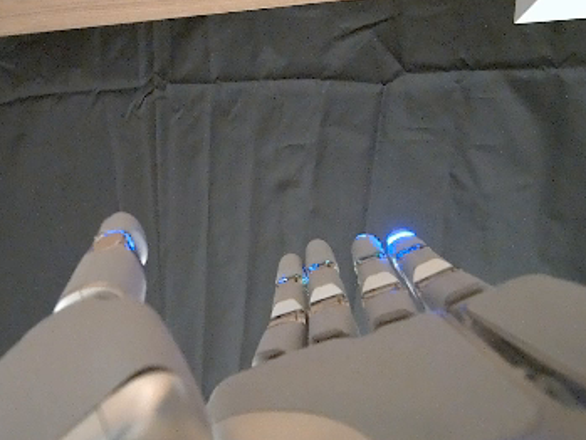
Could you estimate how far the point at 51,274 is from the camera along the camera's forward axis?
765mm

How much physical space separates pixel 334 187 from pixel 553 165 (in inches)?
11.86

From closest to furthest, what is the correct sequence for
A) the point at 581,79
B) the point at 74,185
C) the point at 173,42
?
the point at 581,79 → the point at 173,42 → the point at 74,185

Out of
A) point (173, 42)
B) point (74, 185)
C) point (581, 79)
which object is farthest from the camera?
point (74, 185)

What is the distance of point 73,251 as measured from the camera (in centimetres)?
74.7

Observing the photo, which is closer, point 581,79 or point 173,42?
point 581,79

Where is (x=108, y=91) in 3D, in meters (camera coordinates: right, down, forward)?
(-0.350, -0.223, 0.669)

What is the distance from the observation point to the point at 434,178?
0.632m

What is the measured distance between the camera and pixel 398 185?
0.639m

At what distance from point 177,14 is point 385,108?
34.2 centimetres

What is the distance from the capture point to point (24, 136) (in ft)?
2.339

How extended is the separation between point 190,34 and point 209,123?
5.44 inches

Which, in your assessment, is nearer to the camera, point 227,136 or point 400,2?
point 400,2

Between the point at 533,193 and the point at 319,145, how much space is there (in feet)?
1.035

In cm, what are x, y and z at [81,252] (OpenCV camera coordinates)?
(-46.2, 6.5, 74.4)

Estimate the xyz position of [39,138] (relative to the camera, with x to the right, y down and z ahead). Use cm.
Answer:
(-52.9, -15.8, 71.0)

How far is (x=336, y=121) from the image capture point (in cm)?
63.9

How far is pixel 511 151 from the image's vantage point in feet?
2.016

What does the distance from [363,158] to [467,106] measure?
6.17 inches

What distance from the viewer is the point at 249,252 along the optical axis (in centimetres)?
70.0

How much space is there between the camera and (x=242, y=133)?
0.663 metres

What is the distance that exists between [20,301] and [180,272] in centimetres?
43.9
